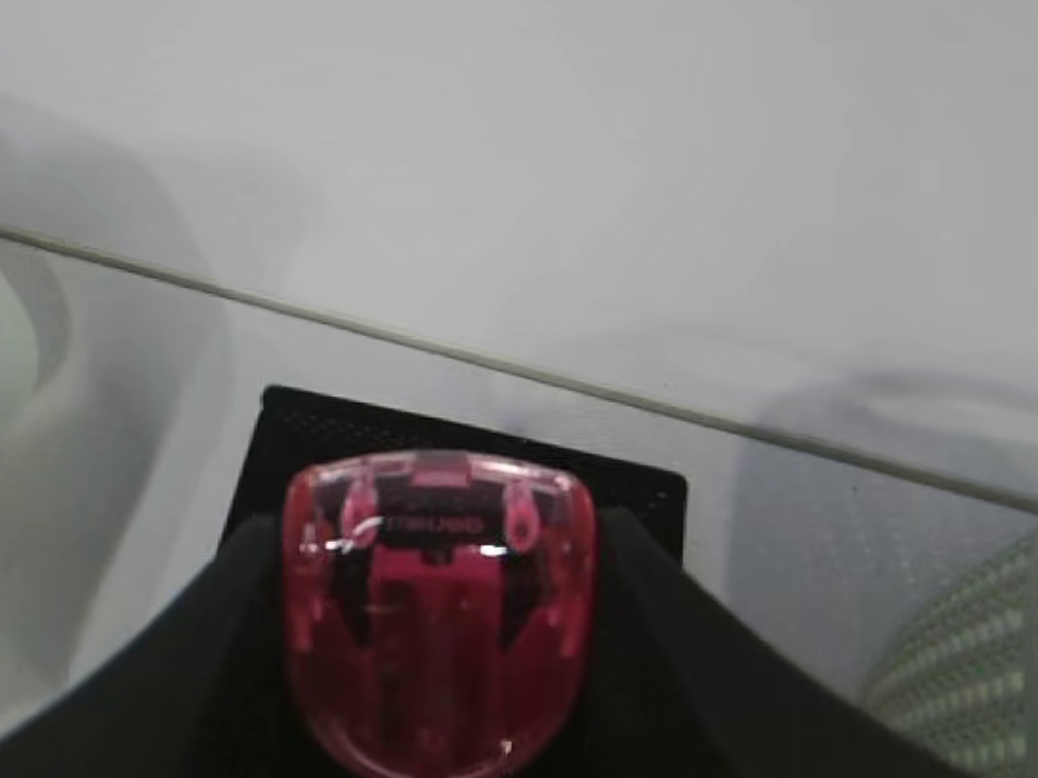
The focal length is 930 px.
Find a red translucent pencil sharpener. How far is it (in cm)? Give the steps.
Position in the image: (439, 618)
Opposite edges: (283, 621), (590, 621)
Apparent span = 590 - 283 = 307 px
Real span ~ 3.5 cm
Depth = focal length * real span / apparent span = 930 * 3.5 / 307 = 10.6 cm
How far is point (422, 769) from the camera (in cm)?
10.7
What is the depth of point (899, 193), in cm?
32.9
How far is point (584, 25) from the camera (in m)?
0.353
